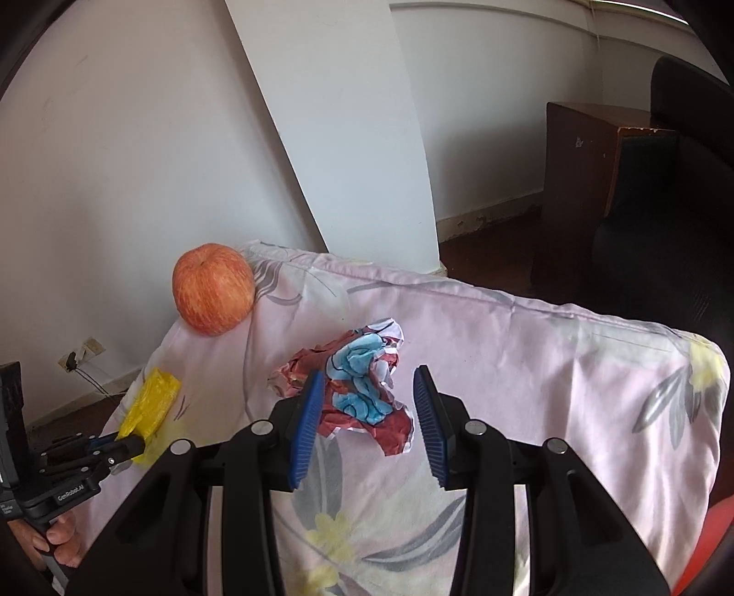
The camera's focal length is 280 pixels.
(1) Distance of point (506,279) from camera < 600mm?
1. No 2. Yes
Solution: 1.
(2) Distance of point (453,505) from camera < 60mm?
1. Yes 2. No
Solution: 2.
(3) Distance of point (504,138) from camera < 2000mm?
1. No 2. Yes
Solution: 2.
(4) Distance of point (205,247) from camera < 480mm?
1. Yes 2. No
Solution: 1.
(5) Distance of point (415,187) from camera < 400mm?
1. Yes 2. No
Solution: 2.
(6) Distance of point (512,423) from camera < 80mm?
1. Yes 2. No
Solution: 2.
